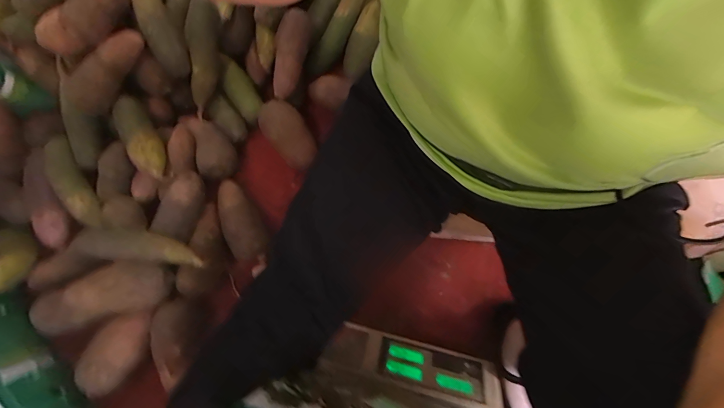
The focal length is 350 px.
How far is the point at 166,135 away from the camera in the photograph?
721 millimetres

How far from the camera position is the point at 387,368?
0.574 meters

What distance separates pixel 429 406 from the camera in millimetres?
530

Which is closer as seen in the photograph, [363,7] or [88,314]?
[88,314]

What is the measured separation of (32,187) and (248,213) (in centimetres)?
42.9

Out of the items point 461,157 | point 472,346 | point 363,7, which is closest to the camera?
point 461,157

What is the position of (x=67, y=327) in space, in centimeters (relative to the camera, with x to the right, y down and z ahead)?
(-53.6, 22.5, 62.9)

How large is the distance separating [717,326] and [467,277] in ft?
1.469

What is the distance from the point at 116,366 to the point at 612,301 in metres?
0.737

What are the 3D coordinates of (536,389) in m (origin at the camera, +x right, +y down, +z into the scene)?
(0.212, 0.224, 0.419)

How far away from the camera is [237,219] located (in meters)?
0.653

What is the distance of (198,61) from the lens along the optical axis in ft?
2.220

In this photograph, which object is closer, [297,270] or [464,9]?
[464,9]

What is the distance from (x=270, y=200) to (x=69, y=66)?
0.462 meters

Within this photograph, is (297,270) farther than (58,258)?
No

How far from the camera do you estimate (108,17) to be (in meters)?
0.616

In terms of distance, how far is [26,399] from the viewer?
522 mm

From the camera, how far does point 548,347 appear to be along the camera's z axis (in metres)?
0.432

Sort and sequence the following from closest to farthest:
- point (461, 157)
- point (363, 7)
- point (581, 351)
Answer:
point (461, 157), point (581, 351), point (363, 7)

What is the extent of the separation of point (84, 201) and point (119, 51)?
0.970ft

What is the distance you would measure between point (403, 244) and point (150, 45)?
60.1 centimetres

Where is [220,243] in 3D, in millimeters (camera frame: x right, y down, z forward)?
(-267, 74, 652)

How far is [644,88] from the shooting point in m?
0.183
